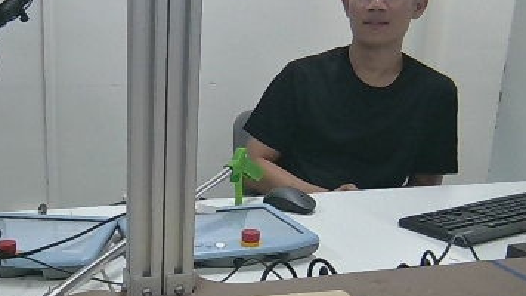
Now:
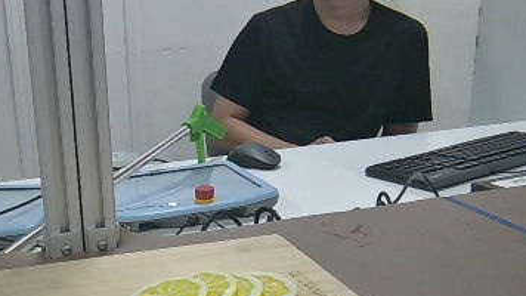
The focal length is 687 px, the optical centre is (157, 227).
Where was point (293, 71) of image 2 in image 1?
[326, 118]
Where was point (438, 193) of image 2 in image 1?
[475, 251]
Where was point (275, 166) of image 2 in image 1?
[310, 211]
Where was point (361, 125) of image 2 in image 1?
[387, 173]
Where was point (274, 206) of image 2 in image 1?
[316, 254]
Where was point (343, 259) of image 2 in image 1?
out of view
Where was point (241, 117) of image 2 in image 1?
[271, 159]
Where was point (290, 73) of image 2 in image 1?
[323, 119]
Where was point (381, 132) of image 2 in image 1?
[407, 182]
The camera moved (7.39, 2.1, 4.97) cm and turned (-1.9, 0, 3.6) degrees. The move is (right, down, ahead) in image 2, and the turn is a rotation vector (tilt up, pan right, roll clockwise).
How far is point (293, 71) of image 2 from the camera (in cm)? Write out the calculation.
In image 1: (326, 118)
Lens distortion: small
Without the rotation = (326, 118) rotated by (1.9, 0, -3.6) degrees = (319, 84)
Parallax in x = 319 − 293 = 26 px
Pixels from centre = 319 − 157 = 162 px
Depth = (focal length × move right − pixels from centre × move ahead) ÷ parallax = (687 × 7.39 − 162 × 4.97) ÷ 26 = (5076.93 − 805.14) ÷ 26 = 4271.79 ÷ 26 = 164.3 cm
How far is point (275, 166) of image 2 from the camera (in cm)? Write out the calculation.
In image 1: (310, 211)
Lens distortion: small
Without the rotation = (310, 211) rotated by (1.9, 0, -3.6) degrees = (308, 179)
Parallax in x = 308 − 275 = 33 px
Pixels from centre = 308 − 157 = 151 px
Depth = (focal length × move right − pixels from centre × move ahead) ÷ parallax = (687 × 7.39 − 151 × 4.97) ÷ 33 = (5076.93 − 750.47) ÷ 33 = 4326.46 ÷ 33 = 131.1 cm
